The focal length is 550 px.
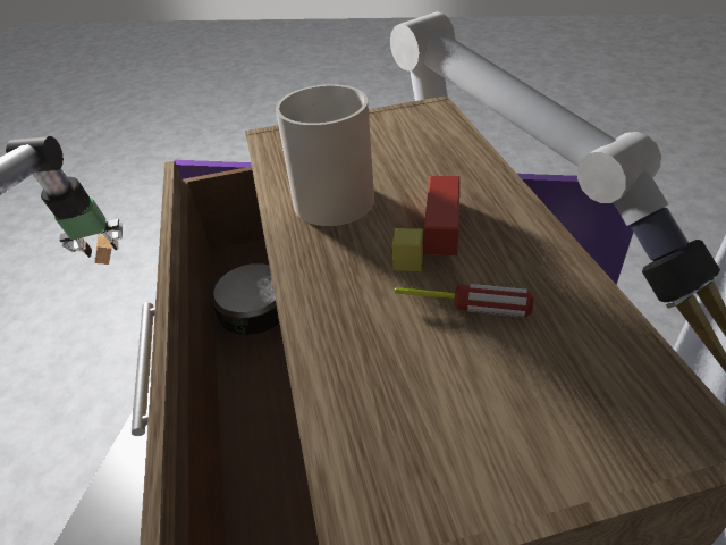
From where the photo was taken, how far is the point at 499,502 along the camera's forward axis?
29.3 cm

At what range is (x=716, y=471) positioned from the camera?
297 millimetres

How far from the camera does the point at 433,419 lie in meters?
0.334

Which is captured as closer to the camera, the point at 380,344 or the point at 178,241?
the point at 380,344

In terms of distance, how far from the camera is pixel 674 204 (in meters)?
2.443

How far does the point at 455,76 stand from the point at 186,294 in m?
0.517

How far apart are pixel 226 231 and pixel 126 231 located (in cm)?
212.8

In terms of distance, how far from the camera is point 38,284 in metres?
2.342

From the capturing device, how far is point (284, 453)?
1.573ft

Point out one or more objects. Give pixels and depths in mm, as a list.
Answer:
- block [442, 216]: 441 mm
- mug [328, 153]: 442 mm
- screwdriver [483, 299]: 384 mm

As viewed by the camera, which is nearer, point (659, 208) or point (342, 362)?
point (342, 362)

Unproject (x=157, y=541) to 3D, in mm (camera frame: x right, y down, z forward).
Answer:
(-114, 149, 303)

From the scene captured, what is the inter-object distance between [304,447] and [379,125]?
0.412 m

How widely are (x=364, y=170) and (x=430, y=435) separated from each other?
239 mm

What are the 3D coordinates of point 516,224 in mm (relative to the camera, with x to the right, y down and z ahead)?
(133, -42, 473)

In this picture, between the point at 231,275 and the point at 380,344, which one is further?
the point at 231,275

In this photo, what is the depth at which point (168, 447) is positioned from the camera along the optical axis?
0.355m

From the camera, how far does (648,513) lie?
29.2 centimetres
